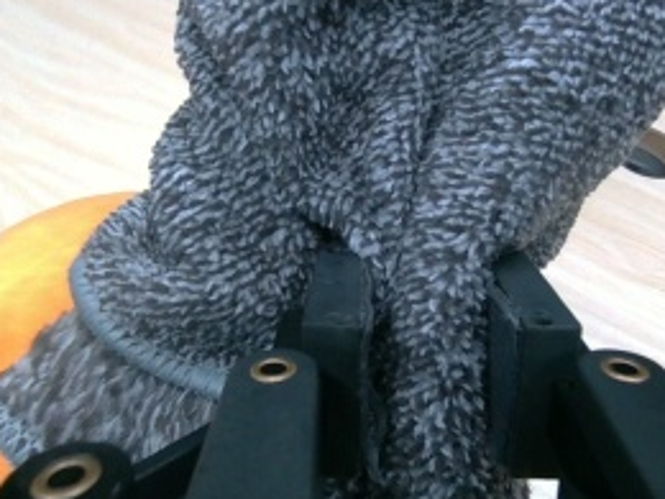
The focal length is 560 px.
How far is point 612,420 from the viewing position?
59 mm

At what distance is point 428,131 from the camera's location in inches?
3.44

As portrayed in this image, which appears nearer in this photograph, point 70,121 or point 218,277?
point 218,277

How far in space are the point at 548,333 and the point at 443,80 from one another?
0.042 metres

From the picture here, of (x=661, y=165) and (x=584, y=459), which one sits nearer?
(x=584, y=459)

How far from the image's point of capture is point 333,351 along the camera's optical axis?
7.3 centimetres

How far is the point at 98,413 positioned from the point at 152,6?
401 millimetres

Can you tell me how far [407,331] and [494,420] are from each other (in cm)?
1.8

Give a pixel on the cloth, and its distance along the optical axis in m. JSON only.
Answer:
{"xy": [430, 170], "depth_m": 0.085}

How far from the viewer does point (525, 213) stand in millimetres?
83

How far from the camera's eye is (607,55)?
7.7 centimetres

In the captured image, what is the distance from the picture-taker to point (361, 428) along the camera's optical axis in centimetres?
7.5

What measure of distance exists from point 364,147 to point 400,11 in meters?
0.022

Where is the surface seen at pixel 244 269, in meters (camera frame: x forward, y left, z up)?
(0.088, 0.014, -0.003)

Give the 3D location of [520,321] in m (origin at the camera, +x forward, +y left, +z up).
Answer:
(0.074, -0.025, -0.010)

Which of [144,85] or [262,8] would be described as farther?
[144,85]

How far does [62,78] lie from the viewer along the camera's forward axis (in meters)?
0.366

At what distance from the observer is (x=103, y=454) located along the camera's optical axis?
0.062 meters
